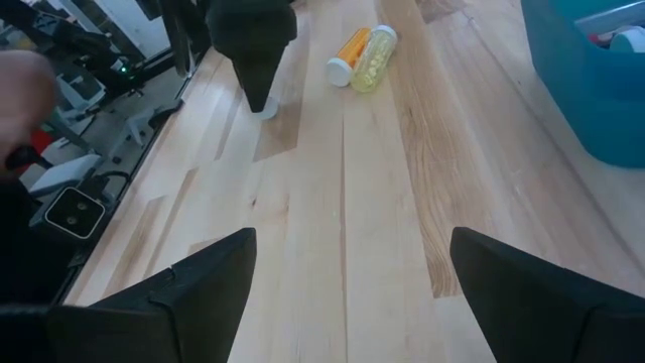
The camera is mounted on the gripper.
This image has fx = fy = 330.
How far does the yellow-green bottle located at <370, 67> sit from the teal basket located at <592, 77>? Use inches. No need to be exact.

7 inches or so.

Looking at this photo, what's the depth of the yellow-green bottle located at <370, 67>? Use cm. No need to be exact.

Its depth is about 29 centimeters.

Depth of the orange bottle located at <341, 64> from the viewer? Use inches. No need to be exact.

The camera is 11 inches from the orange bottle located at <341, 64>.

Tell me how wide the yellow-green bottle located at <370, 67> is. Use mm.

Around 24 millimeters across.

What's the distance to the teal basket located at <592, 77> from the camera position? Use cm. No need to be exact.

Close to 12 centimeters.

